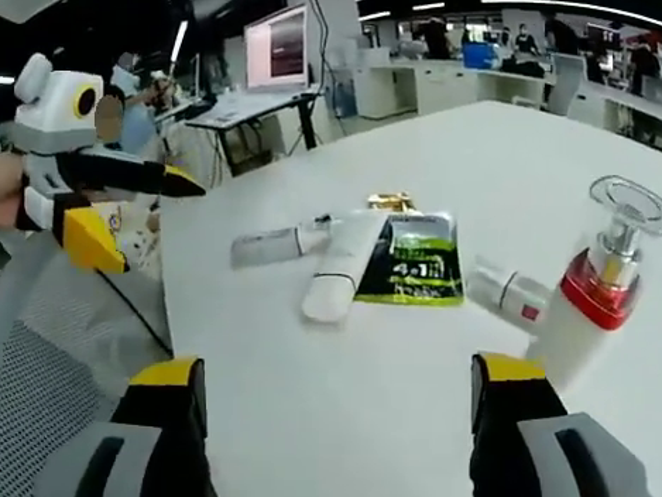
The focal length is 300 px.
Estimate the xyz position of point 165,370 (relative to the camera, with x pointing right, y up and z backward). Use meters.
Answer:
(-0.060, -0.046, -0.091)

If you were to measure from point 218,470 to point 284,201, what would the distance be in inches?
15.99

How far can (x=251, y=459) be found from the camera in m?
0.17

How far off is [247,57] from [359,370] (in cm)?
97.6

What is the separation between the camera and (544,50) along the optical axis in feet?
11.76

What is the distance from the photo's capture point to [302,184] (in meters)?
0.54

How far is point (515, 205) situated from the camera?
0.37 metres

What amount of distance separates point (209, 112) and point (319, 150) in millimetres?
378

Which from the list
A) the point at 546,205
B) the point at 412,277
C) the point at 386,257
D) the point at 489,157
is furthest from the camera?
the point at 489,157

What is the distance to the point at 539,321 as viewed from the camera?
0.20m

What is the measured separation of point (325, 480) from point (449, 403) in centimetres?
10.3

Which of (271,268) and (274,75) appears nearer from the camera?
(271,268)

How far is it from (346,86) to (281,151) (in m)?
2.16

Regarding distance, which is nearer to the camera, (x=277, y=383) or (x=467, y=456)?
(x=467, y=456)

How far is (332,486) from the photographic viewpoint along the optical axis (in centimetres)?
15.1

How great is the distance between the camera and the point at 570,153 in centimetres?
48.5

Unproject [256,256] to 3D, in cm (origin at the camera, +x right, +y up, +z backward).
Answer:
(-9.0, -1.0, -35.3)

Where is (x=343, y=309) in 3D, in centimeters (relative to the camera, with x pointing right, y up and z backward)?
(1.1, -5.5, -26.4)

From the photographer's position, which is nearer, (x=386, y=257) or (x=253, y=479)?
(x=253, y=479)

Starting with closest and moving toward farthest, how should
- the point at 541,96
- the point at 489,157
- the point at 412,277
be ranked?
the point at 412,277 < the point at 489,157 < the point at 541,96

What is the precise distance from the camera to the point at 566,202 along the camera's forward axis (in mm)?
347

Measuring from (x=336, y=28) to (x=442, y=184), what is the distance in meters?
4.47

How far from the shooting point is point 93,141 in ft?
0.64
